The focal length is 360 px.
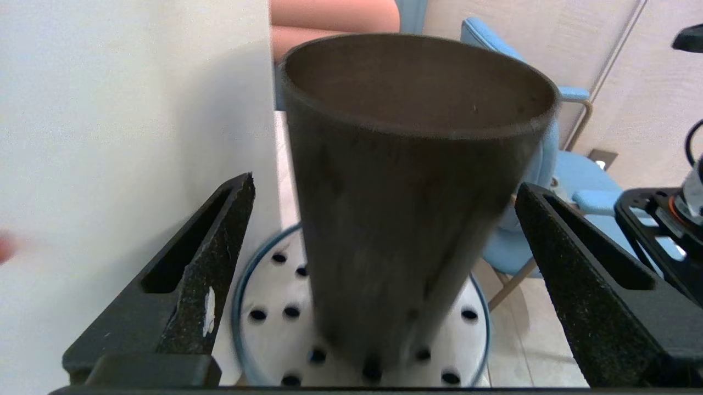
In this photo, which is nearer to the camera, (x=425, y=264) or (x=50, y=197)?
(x=50, y=197)

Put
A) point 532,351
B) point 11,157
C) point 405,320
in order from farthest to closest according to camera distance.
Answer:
point 532,351 → point 405,320 → point 11,157

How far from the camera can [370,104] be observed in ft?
0.50

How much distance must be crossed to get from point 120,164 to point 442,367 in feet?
0.51

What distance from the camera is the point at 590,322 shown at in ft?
0.28

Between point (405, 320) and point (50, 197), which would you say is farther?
point (405, 320)

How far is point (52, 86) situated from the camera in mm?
84

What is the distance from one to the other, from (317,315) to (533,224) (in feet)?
0.35

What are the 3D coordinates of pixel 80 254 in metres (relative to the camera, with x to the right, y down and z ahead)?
(-0.084, 0.016, 0.109)

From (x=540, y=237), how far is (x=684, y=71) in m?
1.47

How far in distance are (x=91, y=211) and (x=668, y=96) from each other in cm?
158.6

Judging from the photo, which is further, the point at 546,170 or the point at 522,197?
the point at 546,170

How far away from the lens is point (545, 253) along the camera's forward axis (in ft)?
0.36

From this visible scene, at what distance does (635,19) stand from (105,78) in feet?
4.57

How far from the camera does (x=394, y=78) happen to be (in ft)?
0.49

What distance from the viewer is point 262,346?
0.571 ft

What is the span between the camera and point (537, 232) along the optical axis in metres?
0.12

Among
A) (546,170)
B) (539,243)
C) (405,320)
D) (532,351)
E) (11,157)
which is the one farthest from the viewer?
(532,351)

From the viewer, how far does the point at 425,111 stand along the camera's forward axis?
0.506 feet

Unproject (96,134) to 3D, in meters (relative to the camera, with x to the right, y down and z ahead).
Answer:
(-0.071, -0.019, 0.098)

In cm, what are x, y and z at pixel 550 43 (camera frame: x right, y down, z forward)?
(61.7, -49.7, 110.2)

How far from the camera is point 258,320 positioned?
186 mm

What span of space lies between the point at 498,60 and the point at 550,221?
2.50 inches
